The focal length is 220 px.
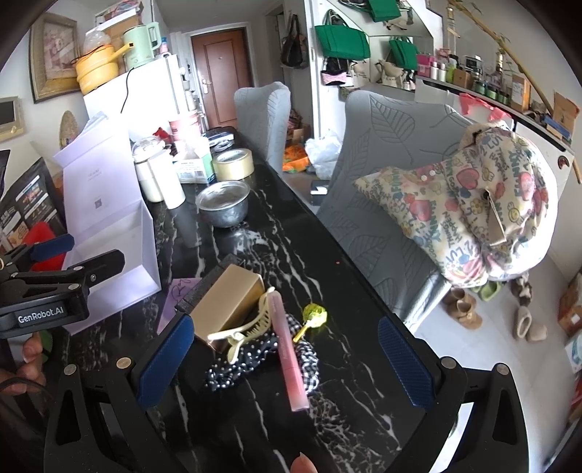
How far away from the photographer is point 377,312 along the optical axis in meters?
0.255

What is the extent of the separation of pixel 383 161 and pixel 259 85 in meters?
3.514

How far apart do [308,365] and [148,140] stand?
540 mm

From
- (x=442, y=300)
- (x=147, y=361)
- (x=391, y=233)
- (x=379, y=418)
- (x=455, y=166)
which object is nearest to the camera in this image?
(x=147, y=361)

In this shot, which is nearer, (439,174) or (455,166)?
(455,166)

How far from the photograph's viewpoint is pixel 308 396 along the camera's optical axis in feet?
0.635

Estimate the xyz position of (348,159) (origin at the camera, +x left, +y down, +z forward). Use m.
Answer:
(-0.153, -0.218, 0.503)

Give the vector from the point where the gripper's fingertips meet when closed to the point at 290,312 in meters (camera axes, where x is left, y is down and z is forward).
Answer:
(-0.005, 0.042, 0.139)

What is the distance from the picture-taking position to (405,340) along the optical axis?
7.7cm

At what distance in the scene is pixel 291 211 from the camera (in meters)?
0.411

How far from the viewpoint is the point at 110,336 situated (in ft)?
0.809

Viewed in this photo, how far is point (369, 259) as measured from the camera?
0.457 m

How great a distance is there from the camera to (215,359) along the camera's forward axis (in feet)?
0.750

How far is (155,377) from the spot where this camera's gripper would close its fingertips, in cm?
8.3

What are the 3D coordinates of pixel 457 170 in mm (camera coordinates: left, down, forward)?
(-247, -113, 238)

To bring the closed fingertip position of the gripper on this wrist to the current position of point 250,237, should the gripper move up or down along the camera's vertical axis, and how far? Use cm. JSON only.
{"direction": "up", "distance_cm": 5.5}

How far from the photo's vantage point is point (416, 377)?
0.062 metres

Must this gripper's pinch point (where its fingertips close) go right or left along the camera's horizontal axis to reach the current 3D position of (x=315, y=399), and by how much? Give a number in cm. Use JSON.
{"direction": "right", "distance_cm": 2.9}

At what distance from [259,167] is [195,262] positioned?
13.04 inches

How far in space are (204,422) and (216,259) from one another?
0.786 feet

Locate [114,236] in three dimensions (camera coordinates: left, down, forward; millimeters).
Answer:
(396, -28, 406)

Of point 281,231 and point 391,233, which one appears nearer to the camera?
point 281,231

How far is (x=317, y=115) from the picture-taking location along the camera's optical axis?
1.770m

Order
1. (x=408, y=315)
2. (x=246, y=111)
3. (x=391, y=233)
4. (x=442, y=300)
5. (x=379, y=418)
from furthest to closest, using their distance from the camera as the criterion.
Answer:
(x=442, y=300) > (x=246, y=111) > (x=391, y=233) > (x=408, y=315) > (x=379, y=418)

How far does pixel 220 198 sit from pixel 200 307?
0.249 meters

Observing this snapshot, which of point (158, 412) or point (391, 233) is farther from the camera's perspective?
point (391, 233)

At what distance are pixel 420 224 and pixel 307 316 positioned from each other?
0.206m
